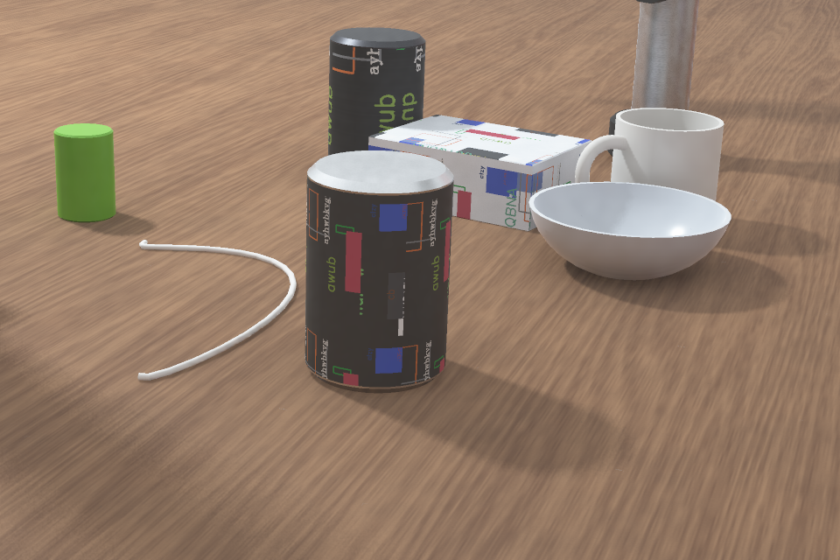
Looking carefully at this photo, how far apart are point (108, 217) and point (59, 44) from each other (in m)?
0.708

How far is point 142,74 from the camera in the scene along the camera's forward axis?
1.489 m

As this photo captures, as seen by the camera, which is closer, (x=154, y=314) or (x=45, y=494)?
(x=45, y=494)

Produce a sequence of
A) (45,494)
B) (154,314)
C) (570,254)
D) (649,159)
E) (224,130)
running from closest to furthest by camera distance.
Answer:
(45,494) → (154,314) → (570,254) → (649,159) → (224,130)

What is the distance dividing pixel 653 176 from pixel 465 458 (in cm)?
39.1

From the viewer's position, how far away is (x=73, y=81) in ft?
4.732

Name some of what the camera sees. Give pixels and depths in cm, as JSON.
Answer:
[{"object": "cylinder", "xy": [85, 172], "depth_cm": 97.8}]

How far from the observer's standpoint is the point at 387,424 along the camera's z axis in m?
0.695

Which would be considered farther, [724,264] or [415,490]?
[724,264]

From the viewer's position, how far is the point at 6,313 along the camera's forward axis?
81.9 centimetres

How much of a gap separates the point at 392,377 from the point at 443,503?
0.117 m

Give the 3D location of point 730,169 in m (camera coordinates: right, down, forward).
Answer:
(0.258, -0.092, 1.199)

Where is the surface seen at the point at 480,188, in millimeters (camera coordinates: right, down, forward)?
(43, -65, 1018)

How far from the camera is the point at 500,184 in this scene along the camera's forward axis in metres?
1.009

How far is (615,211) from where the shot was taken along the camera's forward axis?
98.6cm

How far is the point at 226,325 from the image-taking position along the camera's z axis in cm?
81.4

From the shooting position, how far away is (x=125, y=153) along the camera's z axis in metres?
1.176

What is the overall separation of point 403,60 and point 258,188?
146 mm
